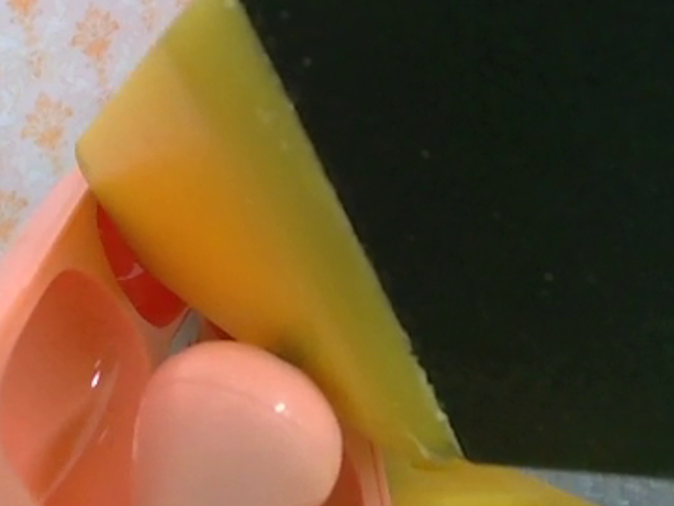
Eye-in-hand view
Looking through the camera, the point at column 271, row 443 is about 5.0 centimetres away.
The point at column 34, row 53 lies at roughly 59.5 centimetres from the camera.
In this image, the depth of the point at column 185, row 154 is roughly 4.7 centimetres.
